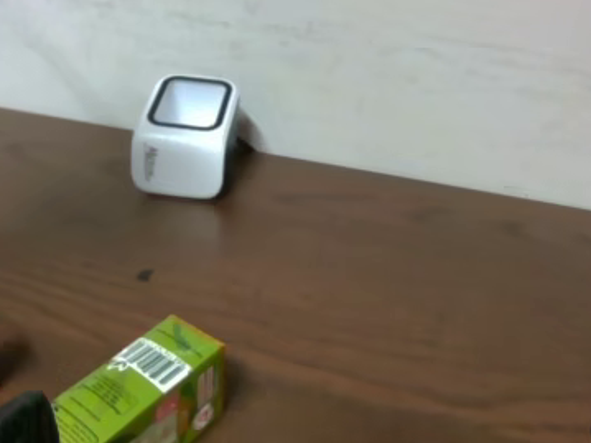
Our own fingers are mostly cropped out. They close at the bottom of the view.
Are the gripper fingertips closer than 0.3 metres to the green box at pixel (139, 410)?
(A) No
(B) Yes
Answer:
(B) Yes
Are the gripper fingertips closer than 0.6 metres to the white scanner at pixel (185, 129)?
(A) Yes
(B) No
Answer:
(A) Yes
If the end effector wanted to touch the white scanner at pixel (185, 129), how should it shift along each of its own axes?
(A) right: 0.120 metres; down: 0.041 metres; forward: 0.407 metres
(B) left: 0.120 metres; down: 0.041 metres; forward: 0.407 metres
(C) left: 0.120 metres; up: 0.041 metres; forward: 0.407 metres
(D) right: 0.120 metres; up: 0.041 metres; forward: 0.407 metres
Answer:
(B) left: 0.120 metres; down: 0.041 metres; forward: 0.407 metres
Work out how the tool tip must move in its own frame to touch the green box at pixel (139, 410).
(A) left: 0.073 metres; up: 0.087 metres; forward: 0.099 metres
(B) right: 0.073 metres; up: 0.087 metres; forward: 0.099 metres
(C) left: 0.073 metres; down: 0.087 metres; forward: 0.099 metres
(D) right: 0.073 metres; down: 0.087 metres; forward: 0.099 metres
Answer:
(C) left: 0.073 metres; down: 0.087 metres; forward: 0.099 metres
